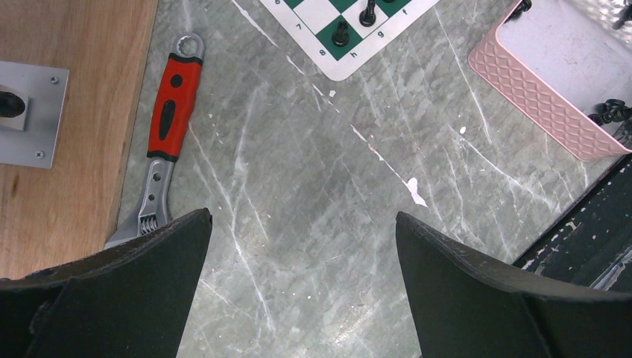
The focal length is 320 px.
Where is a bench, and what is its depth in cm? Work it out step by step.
Position in the image: (297, 148)
Endpoints: (125, 179), (593, 179)
Size in pixels = 593 - 125 = 468 px
Real size ≈ 48.7 cm
Depth = focal length * real size / size in pixels = 320 * 48.7 / 468 = 33.3 cm
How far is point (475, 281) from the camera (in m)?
0.076
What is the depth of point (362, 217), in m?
0.328
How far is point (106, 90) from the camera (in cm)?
31.9
